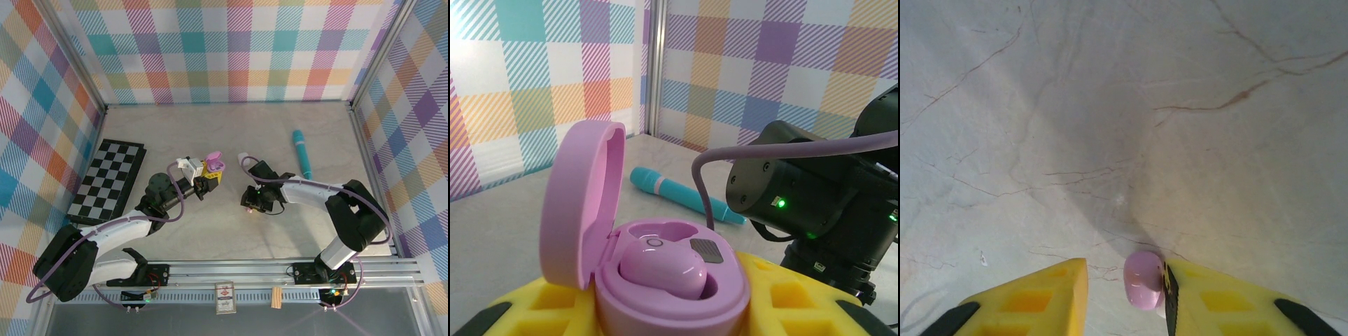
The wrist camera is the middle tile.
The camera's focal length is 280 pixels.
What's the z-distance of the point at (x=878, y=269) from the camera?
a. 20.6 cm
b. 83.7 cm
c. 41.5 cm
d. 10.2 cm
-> c
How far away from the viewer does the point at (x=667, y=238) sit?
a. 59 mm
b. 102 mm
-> b
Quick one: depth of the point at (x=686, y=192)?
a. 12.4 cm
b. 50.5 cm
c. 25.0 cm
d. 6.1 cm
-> b
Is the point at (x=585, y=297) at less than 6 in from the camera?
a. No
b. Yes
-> b
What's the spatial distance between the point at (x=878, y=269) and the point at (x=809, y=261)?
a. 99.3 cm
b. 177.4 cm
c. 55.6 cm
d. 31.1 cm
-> d
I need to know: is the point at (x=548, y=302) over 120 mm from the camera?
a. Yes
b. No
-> b
